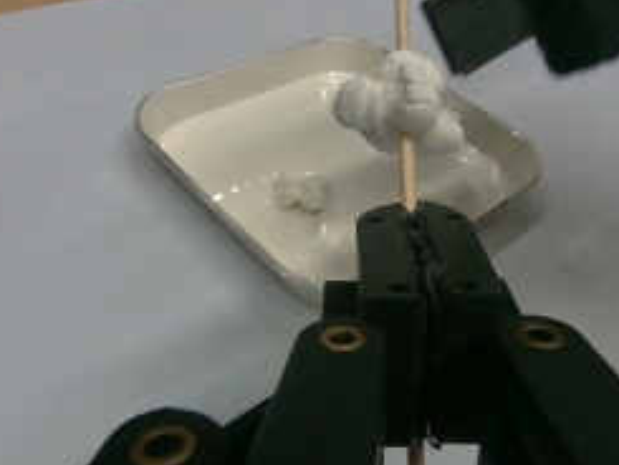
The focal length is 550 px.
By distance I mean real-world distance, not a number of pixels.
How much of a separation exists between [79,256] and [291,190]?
0.089m

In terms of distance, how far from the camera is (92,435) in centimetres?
17.0

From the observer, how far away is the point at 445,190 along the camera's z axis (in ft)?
0.848

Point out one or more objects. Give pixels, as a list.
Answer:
- wooden skewer (402, 1)

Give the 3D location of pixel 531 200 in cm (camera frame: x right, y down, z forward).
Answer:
(11.0, -1.6, 26.1)

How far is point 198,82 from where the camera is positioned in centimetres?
27.7

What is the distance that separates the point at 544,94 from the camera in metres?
0.334

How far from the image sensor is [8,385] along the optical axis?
18.0cm

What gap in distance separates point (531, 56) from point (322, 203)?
8.80 inches

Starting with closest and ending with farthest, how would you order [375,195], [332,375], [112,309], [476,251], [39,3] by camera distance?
[332,375] < [476,251] < [112,309] < [375,195] < [39,3]

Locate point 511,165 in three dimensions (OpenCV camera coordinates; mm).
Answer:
(102, -34, 267)

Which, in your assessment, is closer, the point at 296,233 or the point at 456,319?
the point at 456,319

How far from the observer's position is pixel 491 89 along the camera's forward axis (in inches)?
13.07

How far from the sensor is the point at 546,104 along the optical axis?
0.325 metres

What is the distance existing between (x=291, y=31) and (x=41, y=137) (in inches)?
6.79

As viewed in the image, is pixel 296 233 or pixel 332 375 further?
pixel 296 233

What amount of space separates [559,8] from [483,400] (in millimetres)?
71

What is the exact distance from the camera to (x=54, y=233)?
225 millimetres
